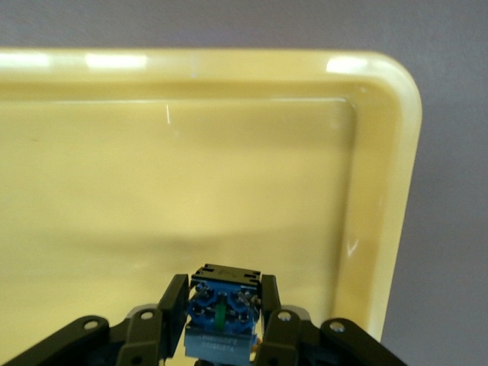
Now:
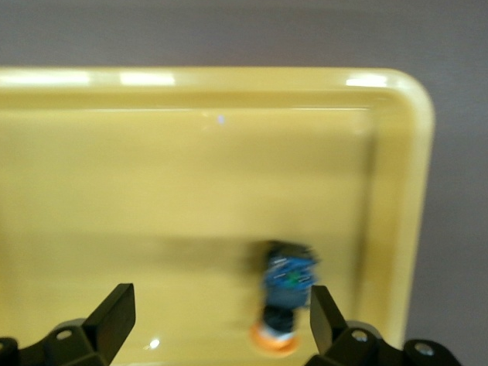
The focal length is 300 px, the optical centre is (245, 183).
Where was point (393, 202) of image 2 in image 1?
[374, 208]
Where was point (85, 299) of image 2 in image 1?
[16, 327]
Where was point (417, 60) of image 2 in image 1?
[407, 42]
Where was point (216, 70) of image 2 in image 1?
[159, 52]
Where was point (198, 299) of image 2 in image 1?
hidden
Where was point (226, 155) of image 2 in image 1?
[180, 156]
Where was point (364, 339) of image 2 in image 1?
on the gripper
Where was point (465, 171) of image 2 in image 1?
[453, 170]
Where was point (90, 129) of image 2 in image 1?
[2, 125]
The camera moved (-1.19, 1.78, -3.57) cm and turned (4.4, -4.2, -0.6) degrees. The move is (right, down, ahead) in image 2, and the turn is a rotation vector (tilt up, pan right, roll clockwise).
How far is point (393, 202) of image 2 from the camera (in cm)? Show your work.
In image 1: (374, 208)
Lens distortion: small
With the camera's turn undone = (374, 208) rotated by (-4.4, 4.2, 0.6) degrees = (402, 234)
Parallax in y = 234 − 202 = 32 px
Pixels from centre = 234 − 183 = 51 px
Depth = (focal length × move down − pixels from centre × move ahead) ÷ parallax = (300 × 1.78 − 51 × (-3.57)) ÷ 32 = (534 − (-182.07)) ÷ 32 = 716.07 ÷ 32 = 22.4 cm
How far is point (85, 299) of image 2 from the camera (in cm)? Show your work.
In image 1: (16, 327)
Lens distortion: small
With the camera's turn undone = (16, 327) rotated by (-4.4, 4.2, 0.6) degrees = (39, 346)
Parallax in y = 346 − 299 = 47 px
Pixels from centre = 346 − 183 = 163 px
Depth = (focal length × move down − pixels from centre × move ahead) ÷ parallax = (300 × 1.78 − 163 × (-3.57)) ÷ 47 = (534 − (-581.91)) ÷ 47 = 1115.91 ÷ 47 = 23.7 cm
